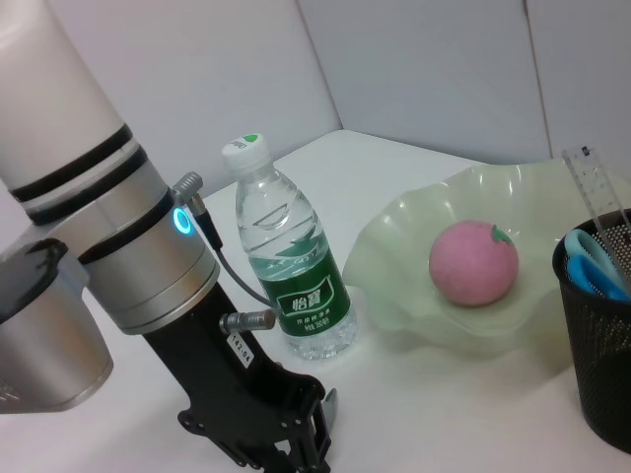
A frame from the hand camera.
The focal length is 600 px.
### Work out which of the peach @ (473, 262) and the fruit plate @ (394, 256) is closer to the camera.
the peach

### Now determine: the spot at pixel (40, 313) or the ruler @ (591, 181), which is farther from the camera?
the ruler @ (591, 181)

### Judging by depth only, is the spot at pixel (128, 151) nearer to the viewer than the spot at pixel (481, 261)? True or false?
true

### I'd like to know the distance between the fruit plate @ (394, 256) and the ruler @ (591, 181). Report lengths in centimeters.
approx. 20.4 cm

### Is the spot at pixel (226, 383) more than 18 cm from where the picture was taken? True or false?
true

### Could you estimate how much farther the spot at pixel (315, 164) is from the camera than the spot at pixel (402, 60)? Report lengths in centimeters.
approx. 12.9 cm

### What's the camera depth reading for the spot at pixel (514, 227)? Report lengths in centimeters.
approx. 50.7 cm

